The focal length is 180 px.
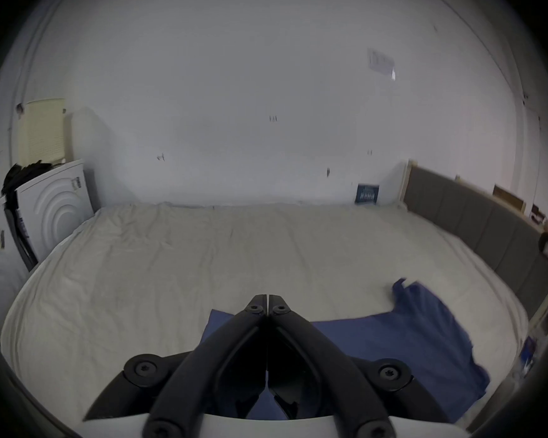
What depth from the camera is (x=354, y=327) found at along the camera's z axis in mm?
318

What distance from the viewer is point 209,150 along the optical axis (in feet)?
2.903

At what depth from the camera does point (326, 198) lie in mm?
1073

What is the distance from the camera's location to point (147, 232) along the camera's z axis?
0.596m

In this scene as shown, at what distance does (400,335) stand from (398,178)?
112.3 centimetres

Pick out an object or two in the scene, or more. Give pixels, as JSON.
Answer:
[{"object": "shirt", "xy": [409, 344]}]

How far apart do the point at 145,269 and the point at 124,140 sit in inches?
35.57

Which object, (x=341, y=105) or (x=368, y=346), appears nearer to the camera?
(x=368, y=346)

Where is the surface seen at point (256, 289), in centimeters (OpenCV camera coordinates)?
(-4.3, 17.4, 41.6)

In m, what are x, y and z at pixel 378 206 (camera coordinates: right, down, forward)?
(0.663, -0.079, 1.011)

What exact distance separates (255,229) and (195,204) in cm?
49.5

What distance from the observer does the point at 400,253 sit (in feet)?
1.824

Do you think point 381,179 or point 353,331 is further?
point 381,179

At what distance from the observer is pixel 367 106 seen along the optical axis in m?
0.837

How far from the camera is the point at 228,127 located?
2.769 ft

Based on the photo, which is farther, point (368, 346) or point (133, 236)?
point (133, 236)

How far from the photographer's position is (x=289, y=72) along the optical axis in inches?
28.99

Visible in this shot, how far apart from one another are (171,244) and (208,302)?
11.78 inches
